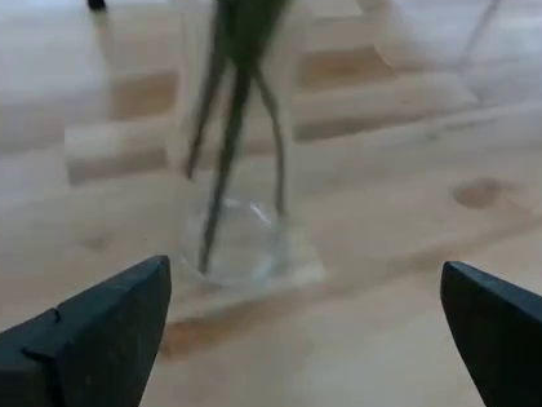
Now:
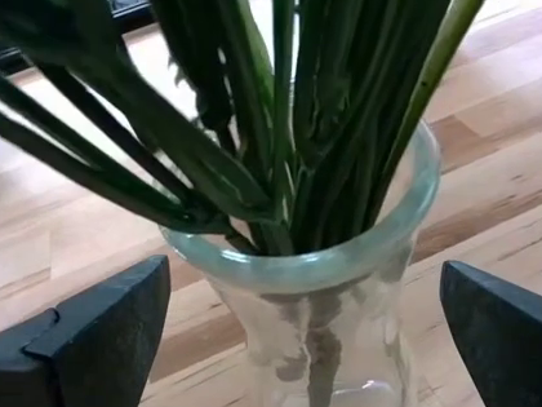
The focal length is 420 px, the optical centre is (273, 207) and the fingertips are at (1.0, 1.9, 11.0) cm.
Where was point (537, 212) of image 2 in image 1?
[412, 126]
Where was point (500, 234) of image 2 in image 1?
[383, 134]
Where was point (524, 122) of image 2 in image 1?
[425, 65]
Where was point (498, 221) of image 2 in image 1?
[384, 126]
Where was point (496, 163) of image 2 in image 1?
[393, 87]
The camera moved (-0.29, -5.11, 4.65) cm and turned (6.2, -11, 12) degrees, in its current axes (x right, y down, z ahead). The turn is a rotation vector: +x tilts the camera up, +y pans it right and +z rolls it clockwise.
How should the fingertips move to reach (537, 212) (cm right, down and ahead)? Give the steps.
In image 1: (412, 126)
Lens distortion: small
With the camera's turn undone = (412, 126) rotated by (-6.2, 11, -12) degrees = (487, 130)
Parallax in y = 130 − 212 = -82 px
Pixels from centre = 130 − 207 = -77 px
Depth = (focal length × move down − pixels from centre × move ahead) / parallax = (420 × (-5.11) − (-77) × 4.65) / (-82) = (-2146.2 − (-358.05)) / (-82) = -1788.15 / (-82) = 21.8 cm
Right of the camera ≈ 13.9 cm
Down from the camera ≈ 0.3 cm
Offset = (right, down, depth) − fingertips = (13.9, 0.3, 21.8) − (1.0, 1.9, 11.0) = (12.9, -1.6, 10.8) cm
Between the fingers? no
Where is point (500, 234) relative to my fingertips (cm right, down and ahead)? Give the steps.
In image 1: (383, 134)
Lens distortion: small
With the camera's turn undone = (383, 134) rotated by (-6.2, 11, -12) degrees = (457, 146)
Parallax in y = 146 − 234 = -88 px
Pixels from centre = 146 − 207 = -61 px
Depth = (focal length × move down − pixels from centre × move ahead) / parallax = (420 × (-5.11) − (-61) × 4.65) / (-88) = (-2146.2 − (-283.65)) / (-88) = -1862.55 / (-88) = 21.2 cm
Right of the camera = (x − centre x) × depth / focal length = (500 − 273) × 21.2 / 420 = 11.5 cm
Down from the camera = (y − centre y) × depth / focal length = (234 − 207) × 21.2 / 420 = 1.4 cm
Offset = (right, down, depth) − fingertips = (11.5, 1.4, 21.2) − (1.0, 1.9, 11.0) = (10.5, -0.5, 10.2) cm
Between the fingers? no
